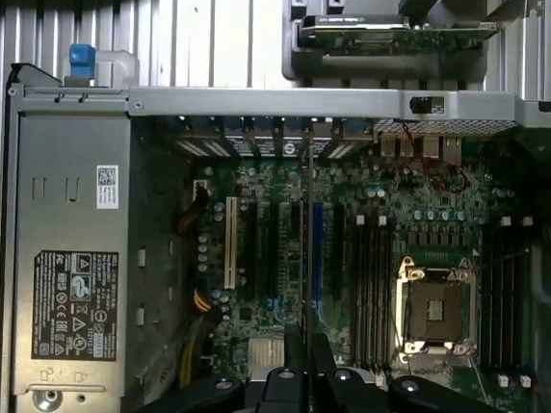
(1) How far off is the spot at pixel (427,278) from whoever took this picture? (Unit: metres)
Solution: 0.365 m
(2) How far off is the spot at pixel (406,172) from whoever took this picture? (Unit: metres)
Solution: 0.357 m
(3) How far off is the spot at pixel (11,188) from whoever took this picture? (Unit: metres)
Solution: 0.222 m
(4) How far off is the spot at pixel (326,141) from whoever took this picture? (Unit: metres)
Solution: 0.277 m
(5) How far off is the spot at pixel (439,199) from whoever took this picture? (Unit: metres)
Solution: 0.367 m
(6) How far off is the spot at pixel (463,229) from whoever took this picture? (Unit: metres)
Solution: 0.366 m
